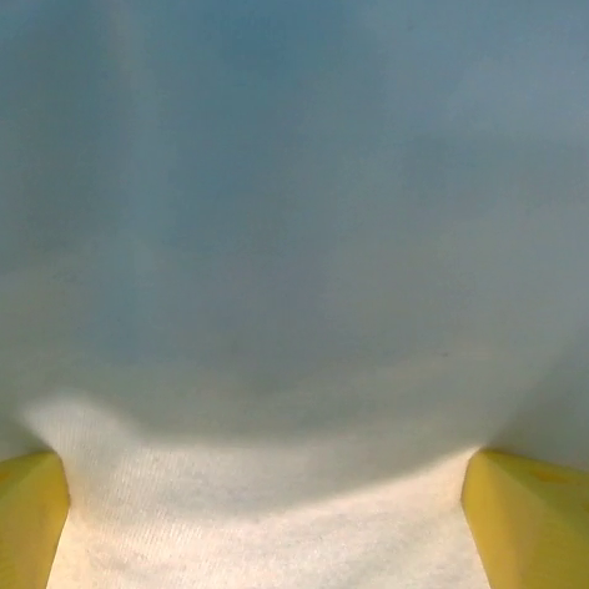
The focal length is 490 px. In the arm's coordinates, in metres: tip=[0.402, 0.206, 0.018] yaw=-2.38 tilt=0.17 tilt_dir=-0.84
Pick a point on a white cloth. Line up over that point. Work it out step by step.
White cloth: at (266, 252)
Going straight down, the gripper lands at: (265, 461)
Error right in the image ~ 0.000 m
Error up in the image ~ 0.042 m
Image right, in the arm's axes = (cos(yaw), sin(yaw)) = (cos(-2.38), sin(-2.38)) = (-0.724, -0.690)
Image up, in the arm's axes = (-sin(yaw), cos(yaw)) = (0.690, -0.724)
Move = error right * image right + error up * image up = 0.000 * (-0.724, -0.690) + 0.042 * (0.690, -0.724) = (0.029, -0.030) m
Goal = tip + move = (0.402, 0.206) + (0.029, -0.030) = (0.431, 0.176) m
Length of the move = sqrt(0.029**2 + (-0.030)**2) = 0.042 m
Lined up to begin with (within 0.02 m)? 0.042 >= 0.02, so no
